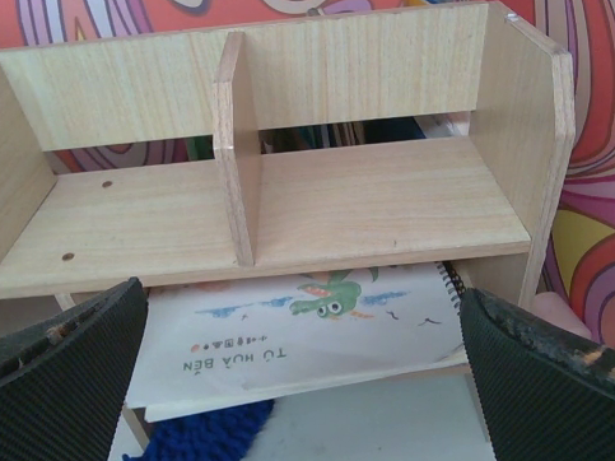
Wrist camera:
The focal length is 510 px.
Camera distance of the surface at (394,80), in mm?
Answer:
395 millimeters from the camera.
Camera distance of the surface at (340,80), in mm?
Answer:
394 millimeters from the camera.
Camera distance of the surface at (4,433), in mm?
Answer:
80 millimeters from the camera.
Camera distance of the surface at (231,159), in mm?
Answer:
280 millimeters from the camera.
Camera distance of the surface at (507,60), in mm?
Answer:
337 millimeters from the camera.
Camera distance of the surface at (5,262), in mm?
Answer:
356 millimeters from the camera.
